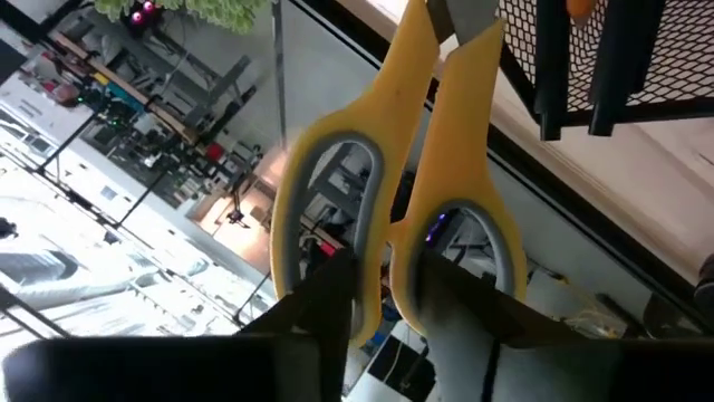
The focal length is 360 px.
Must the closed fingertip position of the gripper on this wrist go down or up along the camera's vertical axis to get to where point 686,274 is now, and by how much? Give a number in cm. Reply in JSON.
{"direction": "down", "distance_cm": 4.1}

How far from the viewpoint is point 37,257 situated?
352.5cm

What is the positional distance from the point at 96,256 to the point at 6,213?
87.1 cm

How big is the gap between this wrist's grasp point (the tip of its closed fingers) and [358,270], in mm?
16

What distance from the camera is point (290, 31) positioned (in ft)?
7.688

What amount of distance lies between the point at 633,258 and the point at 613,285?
2624mm

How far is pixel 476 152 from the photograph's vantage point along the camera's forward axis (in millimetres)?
95

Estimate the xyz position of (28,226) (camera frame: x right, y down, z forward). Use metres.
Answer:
(-3.376, 0.220, 3.642)

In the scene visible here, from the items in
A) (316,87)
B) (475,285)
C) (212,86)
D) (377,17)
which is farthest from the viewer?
(212,86)

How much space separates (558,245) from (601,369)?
2.807m

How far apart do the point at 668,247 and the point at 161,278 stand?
4.544m

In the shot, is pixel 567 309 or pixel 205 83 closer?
pixel 567 309

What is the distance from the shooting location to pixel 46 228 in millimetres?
3719

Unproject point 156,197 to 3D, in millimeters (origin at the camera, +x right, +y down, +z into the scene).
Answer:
(-2179, -80, 3856)

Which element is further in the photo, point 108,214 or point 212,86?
point 108,214

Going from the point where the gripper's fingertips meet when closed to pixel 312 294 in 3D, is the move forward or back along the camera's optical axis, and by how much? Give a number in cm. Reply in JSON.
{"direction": "back", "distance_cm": 3.6}

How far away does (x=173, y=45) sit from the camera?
136.97 inches

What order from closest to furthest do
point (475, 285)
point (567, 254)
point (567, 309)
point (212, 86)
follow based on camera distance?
1. point (475, 285)
2. point (567, 254)
3. point (567, 309)
4. point (212, 86)

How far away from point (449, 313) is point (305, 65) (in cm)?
277.2

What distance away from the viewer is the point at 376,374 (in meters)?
3.643

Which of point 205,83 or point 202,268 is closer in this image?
point 205,83

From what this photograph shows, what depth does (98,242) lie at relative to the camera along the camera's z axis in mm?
3874

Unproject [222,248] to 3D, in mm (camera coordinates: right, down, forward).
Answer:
(-1539, 492, 4045)

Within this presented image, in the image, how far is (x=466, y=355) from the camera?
70mm

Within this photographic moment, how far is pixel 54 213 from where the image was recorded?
3775mm

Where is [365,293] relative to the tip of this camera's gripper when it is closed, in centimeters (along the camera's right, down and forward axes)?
(-0.9, 0.5, -1.2)

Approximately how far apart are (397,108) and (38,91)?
16.039 feet
